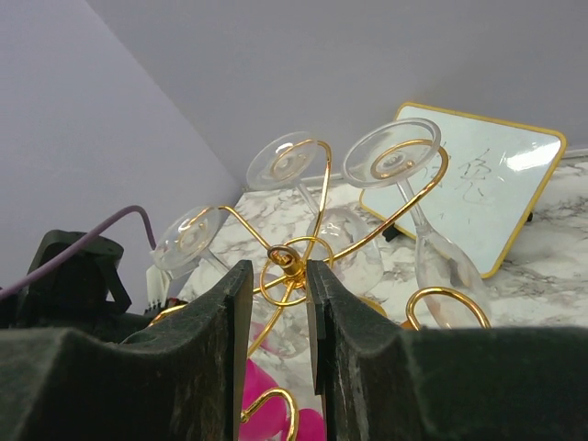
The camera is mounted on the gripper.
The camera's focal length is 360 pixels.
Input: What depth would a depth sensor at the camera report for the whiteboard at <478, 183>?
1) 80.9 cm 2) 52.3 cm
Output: 2
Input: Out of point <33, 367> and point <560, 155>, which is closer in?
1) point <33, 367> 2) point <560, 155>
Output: 1
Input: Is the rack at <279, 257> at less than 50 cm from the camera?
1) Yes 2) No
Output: 1
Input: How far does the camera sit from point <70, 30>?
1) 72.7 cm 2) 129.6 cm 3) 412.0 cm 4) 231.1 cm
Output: 1
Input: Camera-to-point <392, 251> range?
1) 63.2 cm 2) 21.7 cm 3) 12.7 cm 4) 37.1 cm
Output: 1
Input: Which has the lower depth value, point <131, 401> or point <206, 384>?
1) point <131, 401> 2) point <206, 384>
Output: 1
